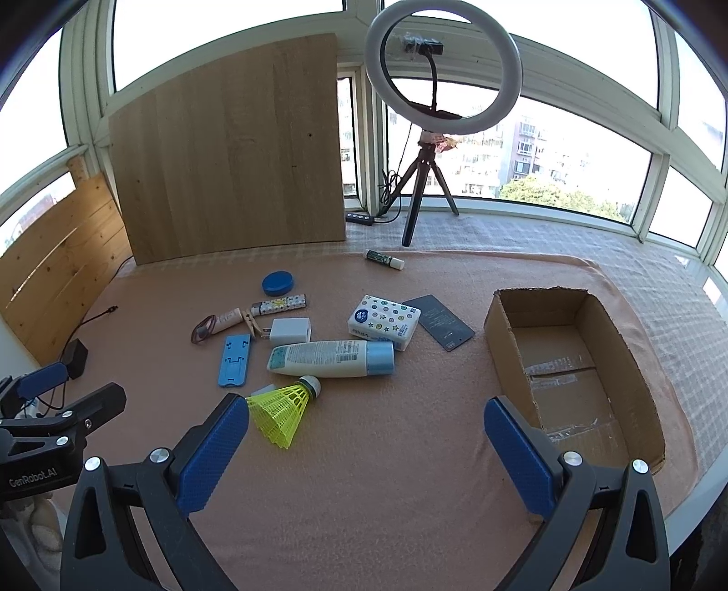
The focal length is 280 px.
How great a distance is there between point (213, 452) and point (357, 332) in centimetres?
27.3

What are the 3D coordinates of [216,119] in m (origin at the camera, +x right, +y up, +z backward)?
(-0.276, 0.366, -0.372)

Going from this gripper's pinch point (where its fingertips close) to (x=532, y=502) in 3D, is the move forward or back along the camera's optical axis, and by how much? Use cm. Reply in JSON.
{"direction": "back", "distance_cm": 7.0}

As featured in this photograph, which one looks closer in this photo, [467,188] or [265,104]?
[265,104]

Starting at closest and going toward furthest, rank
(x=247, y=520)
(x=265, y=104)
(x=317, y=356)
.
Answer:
1. (x=247, y=520)
2. (x=317, y=356)
3. (x=265, y=104)

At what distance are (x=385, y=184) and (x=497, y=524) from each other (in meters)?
0.580

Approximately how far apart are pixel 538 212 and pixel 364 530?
0.759 m

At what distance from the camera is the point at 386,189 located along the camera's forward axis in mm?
534

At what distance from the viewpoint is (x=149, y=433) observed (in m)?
0.250

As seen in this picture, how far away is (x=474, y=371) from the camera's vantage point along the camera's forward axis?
0.306m

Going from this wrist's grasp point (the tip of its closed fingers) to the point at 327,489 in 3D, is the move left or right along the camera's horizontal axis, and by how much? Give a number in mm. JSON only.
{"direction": "left", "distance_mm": 36}

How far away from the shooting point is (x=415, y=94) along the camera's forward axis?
0.378 m

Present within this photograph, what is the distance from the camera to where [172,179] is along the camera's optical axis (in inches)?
16.97

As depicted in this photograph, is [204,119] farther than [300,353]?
Yes

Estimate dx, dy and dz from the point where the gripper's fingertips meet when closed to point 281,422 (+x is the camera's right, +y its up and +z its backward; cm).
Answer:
(-7.6, -5.9, -10.0)

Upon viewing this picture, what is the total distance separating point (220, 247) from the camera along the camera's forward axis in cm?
52.5

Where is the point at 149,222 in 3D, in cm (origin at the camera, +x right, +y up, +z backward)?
(-50.0, 21.4, -48.0)

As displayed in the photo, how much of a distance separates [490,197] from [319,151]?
44.0cm

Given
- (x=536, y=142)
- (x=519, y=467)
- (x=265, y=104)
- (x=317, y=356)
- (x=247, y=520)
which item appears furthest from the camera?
(x=536, y=142)

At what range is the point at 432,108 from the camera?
1.195ft

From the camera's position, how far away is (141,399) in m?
0.284

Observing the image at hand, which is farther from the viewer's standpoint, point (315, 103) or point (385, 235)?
point (385, 235)

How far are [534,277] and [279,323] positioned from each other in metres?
0.418

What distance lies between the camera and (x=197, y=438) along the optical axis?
0.234ft

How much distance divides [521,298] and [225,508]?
0.408 metres

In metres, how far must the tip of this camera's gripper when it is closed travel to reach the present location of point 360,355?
0.168

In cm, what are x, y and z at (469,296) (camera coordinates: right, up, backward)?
(15.4, 2.9, -39.8)
